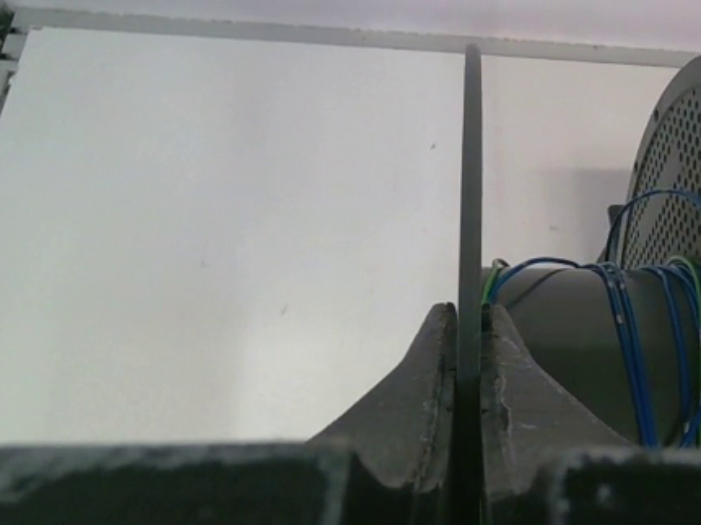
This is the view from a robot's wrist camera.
[request] What's the depth to point x=313, y=88? A rough figure will do.
[reply] About 62 centimeters
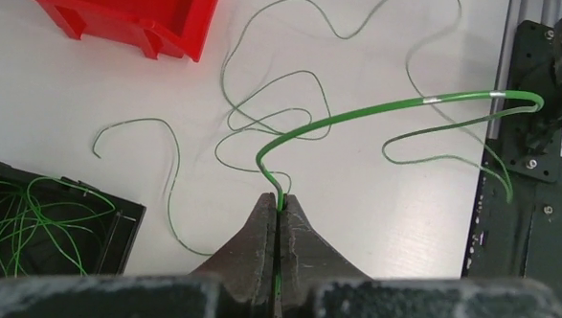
[request] What's the depth to point x=309, y=112? A rough figure will do.
[reply] About 47 centimeters
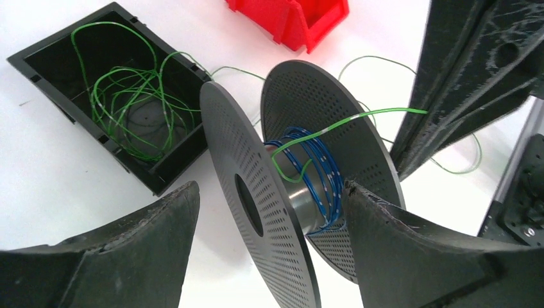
[request] What's the depth to point x=322, y=97? A rough figure will do.
[reply] About 19 centimeters
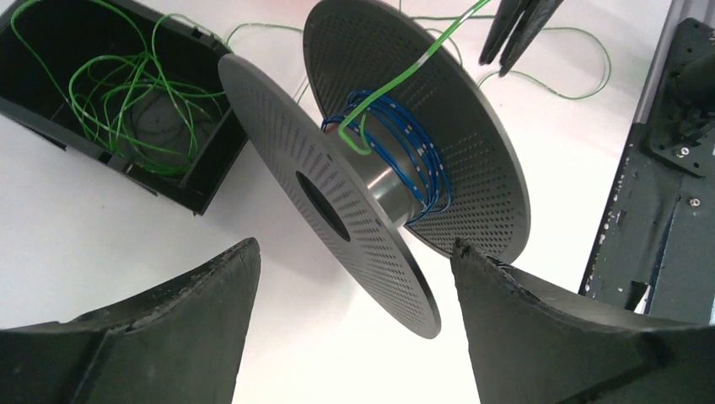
[request] What's the depth to point x=574, y=49? A rough figure will do.
[reply] About 41 centimeters
